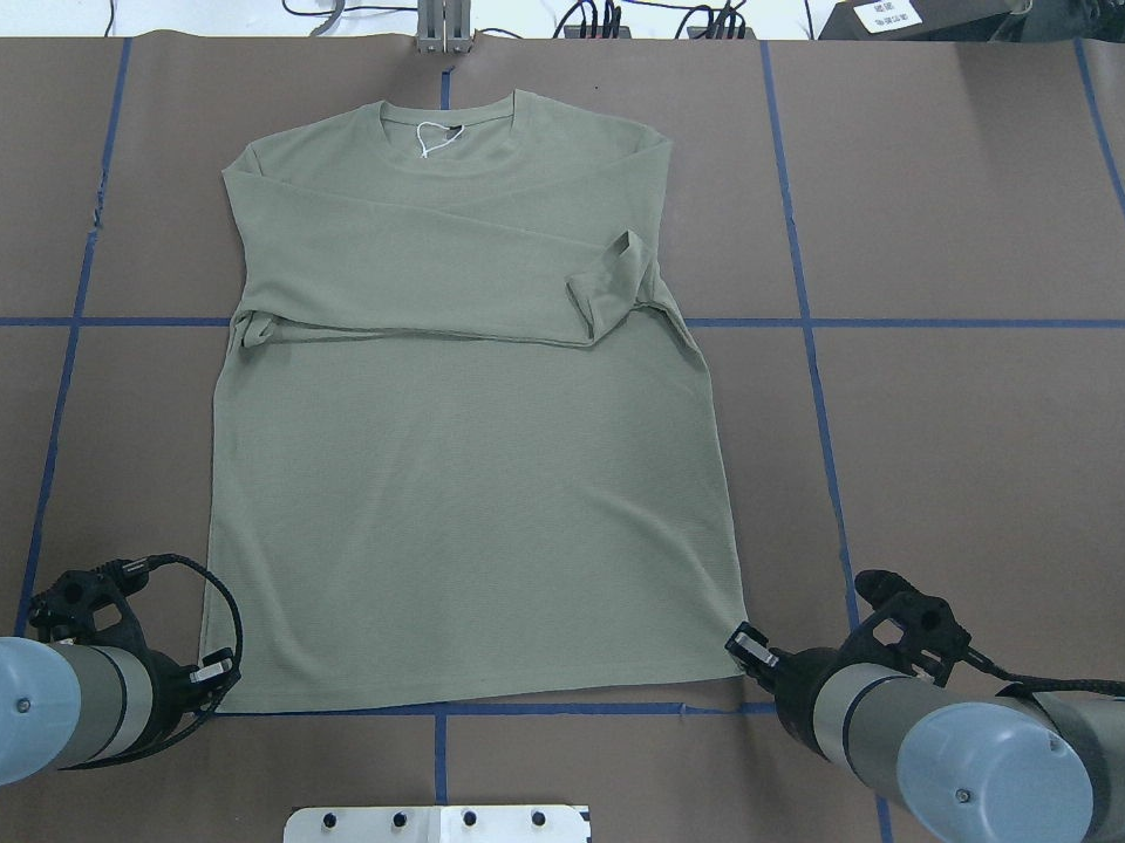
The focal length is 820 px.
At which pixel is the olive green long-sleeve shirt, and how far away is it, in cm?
(517, 482), 83.5 cm
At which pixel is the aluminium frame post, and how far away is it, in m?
(443, 26), 0.989 m
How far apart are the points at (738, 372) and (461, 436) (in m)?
0.309
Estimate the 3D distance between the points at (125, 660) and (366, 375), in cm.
40.5
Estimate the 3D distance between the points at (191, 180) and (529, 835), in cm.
78.8
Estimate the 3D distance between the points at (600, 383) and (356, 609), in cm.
34.5
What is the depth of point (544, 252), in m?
0.925
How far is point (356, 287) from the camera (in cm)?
90.5
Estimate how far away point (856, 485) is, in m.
0.839
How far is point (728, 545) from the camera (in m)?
0.805
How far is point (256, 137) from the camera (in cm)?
98.3
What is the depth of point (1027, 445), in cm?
85.7
